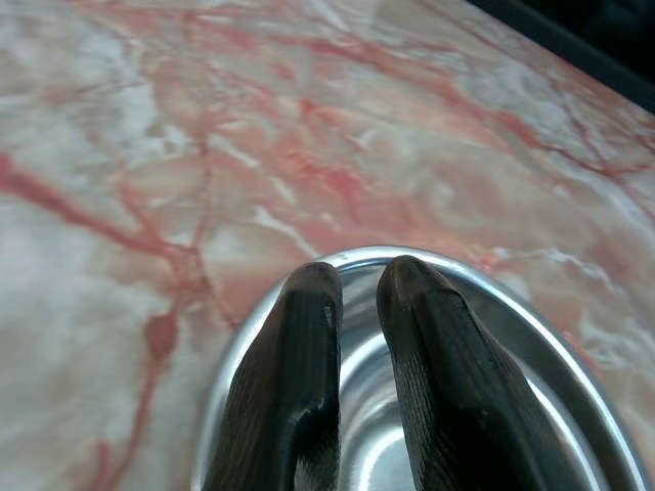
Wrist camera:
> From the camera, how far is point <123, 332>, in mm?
I'd estimate 172 mm.
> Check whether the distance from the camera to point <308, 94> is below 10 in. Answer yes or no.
No.
